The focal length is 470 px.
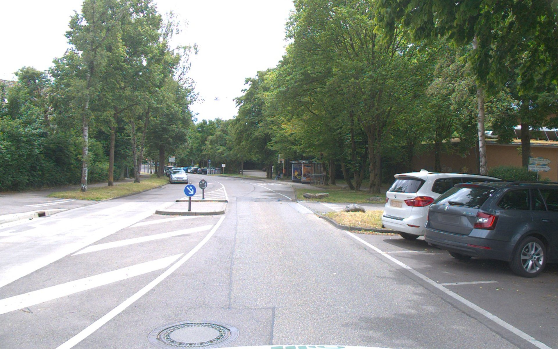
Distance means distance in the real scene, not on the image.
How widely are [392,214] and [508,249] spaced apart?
3745 millimetres

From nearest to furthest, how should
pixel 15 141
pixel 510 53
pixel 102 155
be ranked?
pixel 510 53, pixel 15 141, pixel 102 155

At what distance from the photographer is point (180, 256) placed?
8.37m

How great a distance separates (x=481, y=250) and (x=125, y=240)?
7145 millimetres

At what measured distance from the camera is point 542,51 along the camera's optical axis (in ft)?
43.9

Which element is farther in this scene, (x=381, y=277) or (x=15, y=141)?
(x=15, y=141)

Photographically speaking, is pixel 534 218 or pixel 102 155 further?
pixel 102 155

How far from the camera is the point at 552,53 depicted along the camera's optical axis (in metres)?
13.0

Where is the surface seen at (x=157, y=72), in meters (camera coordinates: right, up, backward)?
(-7.71, 5.75, -28.69)

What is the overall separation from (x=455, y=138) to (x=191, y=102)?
1459 inches

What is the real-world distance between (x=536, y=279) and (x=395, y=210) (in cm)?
383

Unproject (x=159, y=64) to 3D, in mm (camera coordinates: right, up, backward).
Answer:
(-7371, 6101, -27934)

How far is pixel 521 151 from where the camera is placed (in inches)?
1142

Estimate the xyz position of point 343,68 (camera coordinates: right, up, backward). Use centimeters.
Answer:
(324, 531, -2541)

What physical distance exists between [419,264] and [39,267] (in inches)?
244

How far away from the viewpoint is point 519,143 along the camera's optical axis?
32.6 metres

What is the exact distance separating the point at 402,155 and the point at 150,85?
2288 cm

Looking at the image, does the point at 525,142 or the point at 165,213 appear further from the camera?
the point at 525,142

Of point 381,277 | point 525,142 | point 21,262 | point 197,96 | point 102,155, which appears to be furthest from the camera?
point 197,96

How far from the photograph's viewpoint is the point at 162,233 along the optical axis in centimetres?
1114

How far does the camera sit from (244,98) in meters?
72.2

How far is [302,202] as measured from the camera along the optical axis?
22.3 meters

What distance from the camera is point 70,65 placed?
81.8ft
